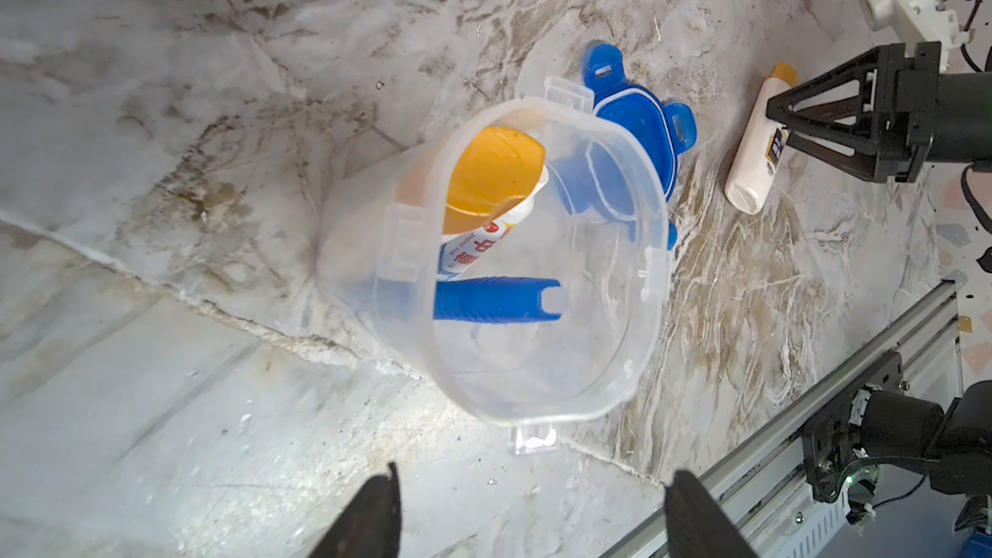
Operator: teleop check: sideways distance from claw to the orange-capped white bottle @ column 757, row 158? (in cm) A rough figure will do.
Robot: Right by 17 centimeters.
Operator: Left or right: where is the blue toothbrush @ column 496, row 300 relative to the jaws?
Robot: Left.
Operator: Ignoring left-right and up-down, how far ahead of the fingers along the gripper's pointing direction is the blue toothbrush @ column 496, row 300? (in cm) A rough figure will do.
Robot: 8 centimeters.
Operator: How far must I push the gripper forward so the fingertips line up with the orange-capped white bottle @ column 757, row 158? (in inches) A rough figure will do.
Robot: 12 inches.
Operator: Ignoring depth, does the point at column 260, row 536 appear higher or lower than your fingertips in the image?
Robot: Lower.
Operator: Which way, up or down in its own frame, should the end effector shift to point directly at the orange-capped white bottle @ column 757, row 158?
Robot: Down.
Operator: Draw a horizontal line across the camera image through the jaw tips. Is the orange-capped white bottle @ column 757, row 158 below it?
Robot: No.
